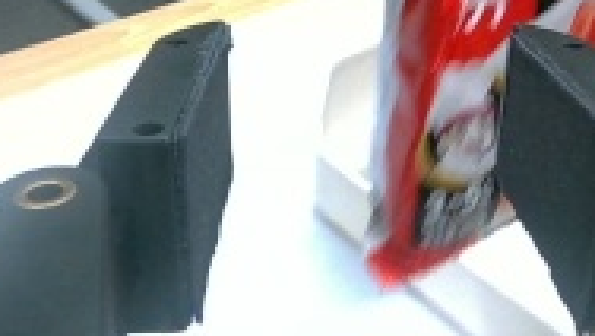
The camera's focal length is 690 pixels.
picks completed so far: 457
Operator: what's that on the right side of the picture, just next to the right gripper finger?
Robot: it's a shiny red and white packet with dark and yellow printing on it.
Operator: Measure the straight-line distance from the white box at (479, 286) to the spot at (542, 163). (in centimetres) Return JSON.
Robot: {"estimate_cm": 23.3}
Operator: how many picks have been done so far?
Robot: 457 picks
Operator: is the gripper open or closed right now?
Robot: it's open, with a wide gap between the two fingers.
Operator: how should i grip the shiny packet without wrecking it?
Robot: squeeze it gently so the wrapper doesn't burst and what's inside doesn't get crushed.
